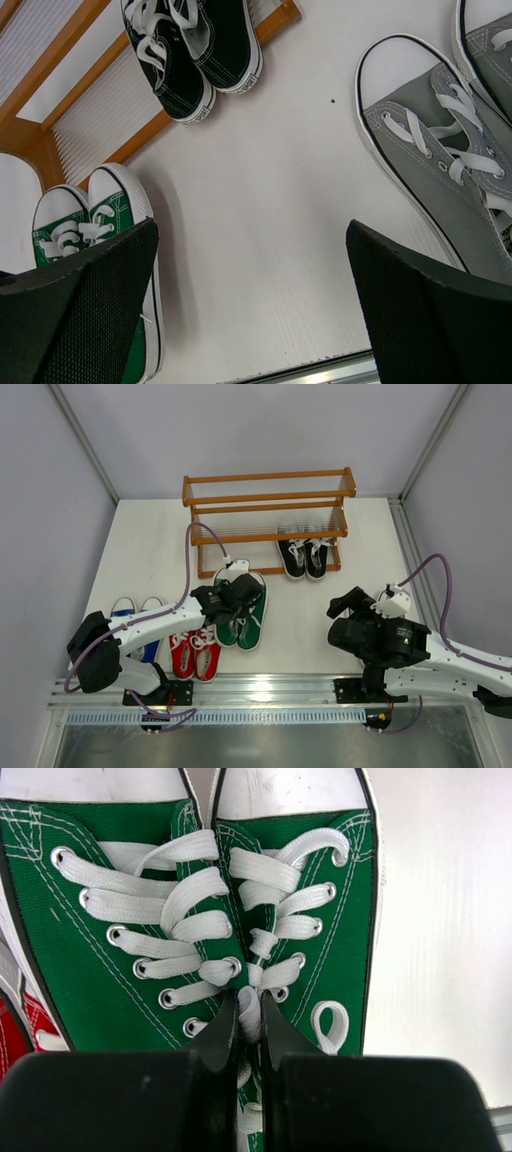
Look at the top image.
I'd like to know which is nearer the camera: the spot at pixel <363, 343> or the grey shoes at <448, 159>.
The grey shoes at <448, 159>.
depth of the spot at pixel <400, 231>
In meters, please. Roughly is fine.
0.29 meters.
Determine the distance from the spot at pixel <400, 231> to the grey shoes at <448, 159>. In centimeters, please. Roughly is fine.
9 centimeters.
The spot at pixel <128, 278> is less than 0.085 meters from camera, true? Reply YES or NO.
NO.
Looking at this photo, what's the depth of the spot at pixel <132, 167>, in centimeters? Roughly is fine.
48 centimeters.
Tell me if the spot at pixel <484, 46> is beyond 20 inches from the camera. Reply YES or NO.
NO.
